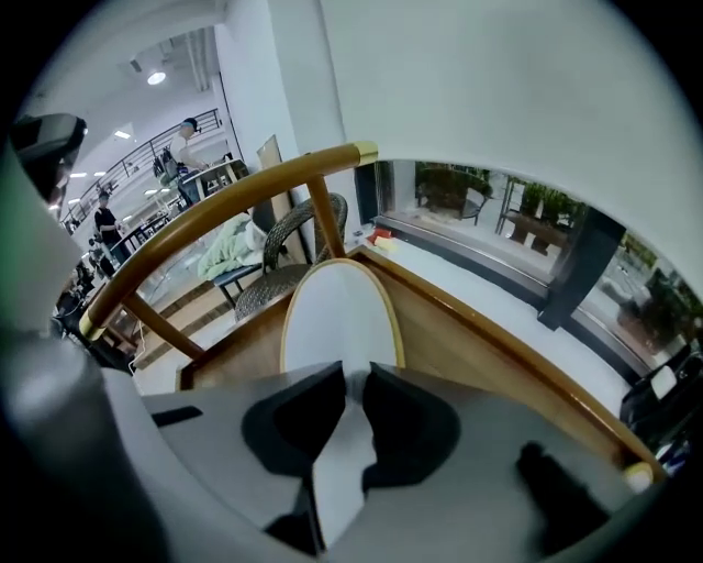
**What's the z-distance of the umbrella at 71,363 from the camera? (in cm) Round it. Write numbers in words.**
not in view

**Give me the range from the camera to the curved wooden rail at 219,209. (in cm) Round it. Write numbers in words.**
eleven centimetres

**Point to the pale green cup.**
pale green cup not visible

